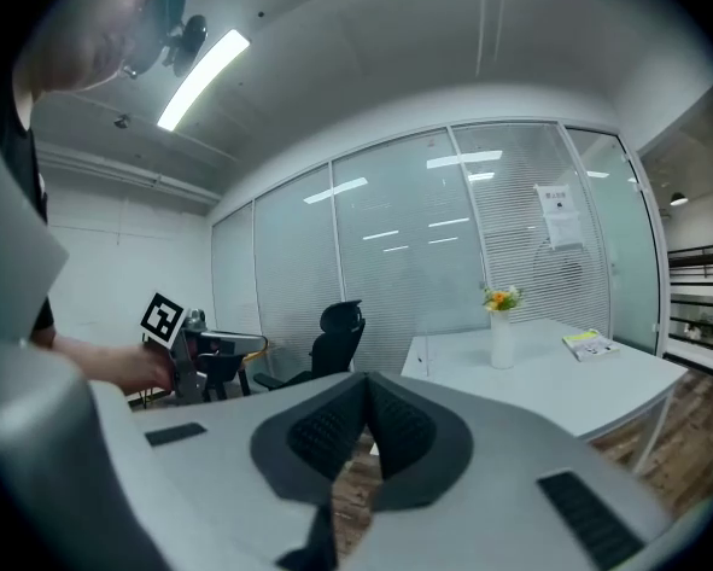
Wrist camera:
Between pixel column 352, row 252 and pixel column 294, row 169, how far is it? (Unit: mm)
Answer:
1208 millimetres
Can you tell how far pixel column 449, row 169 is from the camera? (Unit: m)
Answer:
1.171 metres
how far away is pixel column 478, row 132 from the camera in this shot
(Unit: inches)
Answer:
41.4 inches
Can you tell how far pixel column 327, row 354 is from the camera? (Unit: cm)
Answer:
93.0 centimetres
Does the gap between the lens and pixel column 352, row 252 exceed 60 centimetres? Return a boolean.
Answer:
true
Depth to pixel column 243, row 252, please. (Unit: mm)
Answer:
2029 millimetres
